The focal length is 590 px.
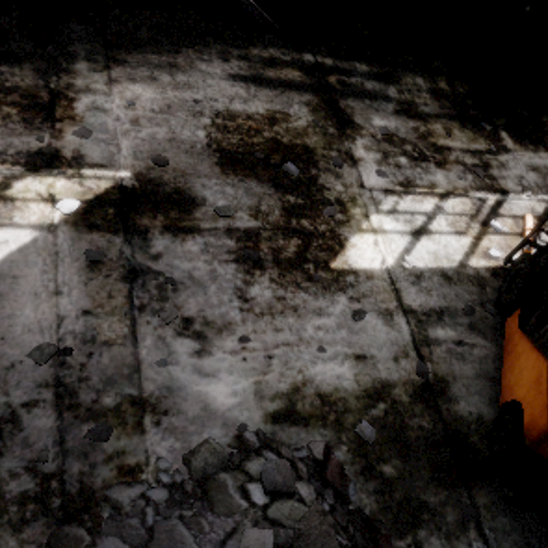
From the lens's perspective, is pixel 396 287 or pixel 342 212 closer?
pixel 396 287

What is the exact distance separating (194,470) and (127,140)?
3564mm

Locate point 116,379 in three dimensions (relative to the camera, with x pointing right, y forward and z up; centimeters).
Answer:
(-123, 506, -85)

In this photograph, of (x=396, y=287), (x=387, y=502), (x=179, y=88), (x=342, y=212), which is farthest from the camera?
(x=179, y=88)

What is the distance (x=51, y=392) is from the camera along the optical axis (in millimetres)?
4881

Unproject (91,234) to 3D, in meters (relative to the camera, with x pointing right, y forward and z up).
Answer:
(-1.61, 5.79, 0.36)

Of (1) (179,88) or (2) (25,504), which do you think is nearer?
(2) (25,504)

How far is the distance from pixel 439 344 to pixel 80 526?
3.64 meters

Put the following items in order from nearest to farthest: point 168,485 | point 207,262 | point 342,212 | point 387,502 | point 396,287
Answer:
point 168,485 < point 387,502 < point 207,262 < point 396,287 < point 342,212

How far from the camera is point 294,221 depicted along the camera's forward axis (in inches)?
258

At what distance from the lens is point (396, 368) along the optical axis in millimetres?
5780

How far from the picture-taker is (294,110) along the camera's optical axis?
7.63m

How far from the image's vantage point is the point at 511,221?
757 centimetres

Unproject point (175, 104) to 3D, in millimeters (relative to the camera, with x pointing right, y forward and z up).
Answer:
(-1073, 7092, 1944)

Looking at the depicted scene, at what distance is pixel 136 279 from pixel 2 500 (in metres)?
2.03

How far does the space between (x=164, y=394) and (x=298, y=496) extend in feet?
4.53

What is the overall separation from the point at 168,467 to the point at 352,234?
10.5 feet

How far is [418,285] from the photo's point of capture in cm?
649

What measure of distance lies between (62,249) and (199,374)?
1.67 m

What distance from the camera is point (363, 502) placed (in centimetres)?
494

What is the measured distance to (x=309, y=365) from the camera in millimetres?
5568

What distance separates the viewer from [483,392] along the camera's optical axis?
19.3ft

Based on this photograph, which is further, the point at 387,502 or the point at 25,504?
the point at 387,502
